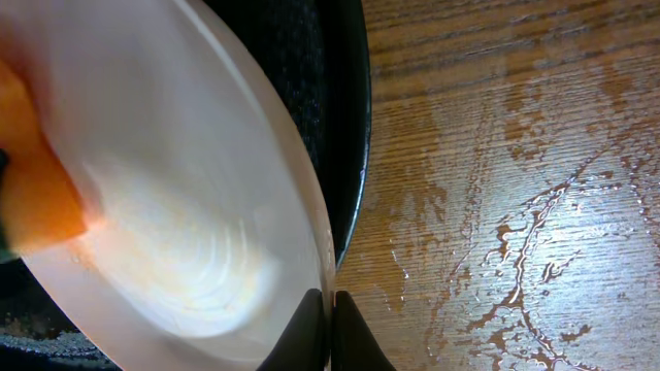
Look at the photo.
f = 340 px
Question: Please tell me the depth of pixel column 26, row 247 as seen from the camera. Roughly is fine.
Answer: 143 mm

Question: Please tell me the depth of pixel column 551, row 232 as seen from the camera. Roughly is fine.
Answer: 157 mm

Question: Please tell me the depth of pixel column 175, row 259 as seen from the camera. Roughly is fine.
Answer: 141 mm

